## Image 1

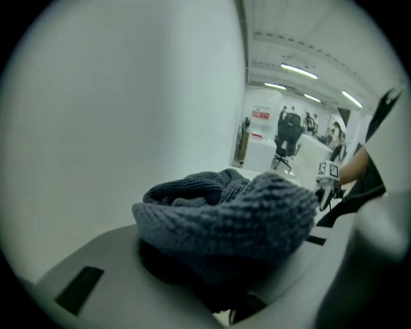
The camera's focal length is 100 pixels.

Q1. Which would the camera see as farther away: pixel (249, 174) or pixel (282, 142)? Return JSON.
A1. {"estimate": "pixel (282, 142)"}

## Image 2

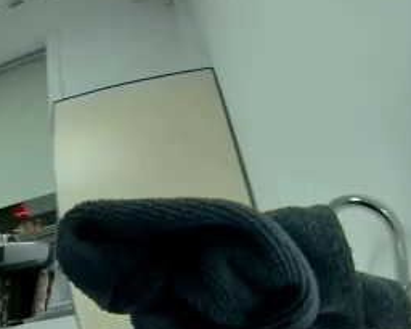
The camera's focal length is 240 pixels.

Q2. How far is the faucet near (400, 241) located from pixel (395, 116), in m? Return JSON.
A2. {"estimate_m": 0.206}

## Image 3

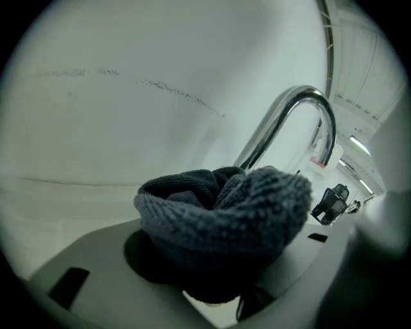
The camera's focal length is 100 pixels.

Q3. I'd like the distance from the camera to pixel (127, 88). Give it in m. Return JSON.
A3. {"estimate_m": 0.063}

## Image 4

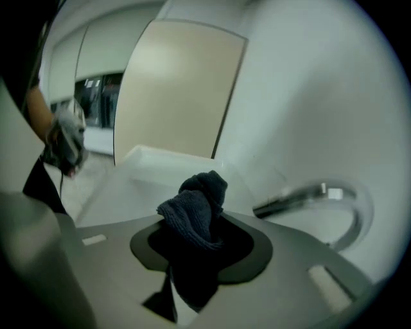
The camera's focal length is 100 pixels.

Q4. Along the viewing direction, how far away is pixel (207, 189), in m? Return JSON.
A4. {"estimate_m": 0.091}

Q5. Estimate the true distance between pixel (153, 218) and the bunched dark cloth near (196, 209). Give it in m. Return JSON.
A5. {"estimate_m": 0.040}

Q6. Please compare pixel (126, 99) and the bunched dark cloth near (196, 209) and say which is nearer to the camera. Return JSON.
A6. {"estimate": "bunched dark cloth near (196, 209)"}

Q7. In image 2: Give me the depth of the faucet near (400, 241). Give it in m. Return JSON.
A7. {"estimate_m": 0.283}

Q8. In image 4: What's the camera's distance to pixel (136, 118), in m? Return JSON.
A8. {"estimate_m": 0.649}

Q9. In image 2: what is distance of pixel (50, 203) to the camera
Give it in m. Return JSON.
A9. {"estimate_m": 1.712}

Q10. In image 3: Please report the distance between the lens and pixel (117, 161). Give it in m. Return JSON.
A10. {"estimate_m": 0.094}

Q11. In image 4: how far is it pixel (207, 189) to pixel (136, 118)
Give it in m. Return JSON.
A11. {"estimate_m": 0.856}

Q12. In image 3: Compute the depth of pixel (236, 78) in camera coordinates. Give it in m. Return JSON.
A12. {"estimate_m": 0.110}

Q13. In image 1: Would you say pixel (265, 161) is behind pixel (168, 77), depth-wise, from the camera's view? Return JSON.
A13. {"estimate": true}

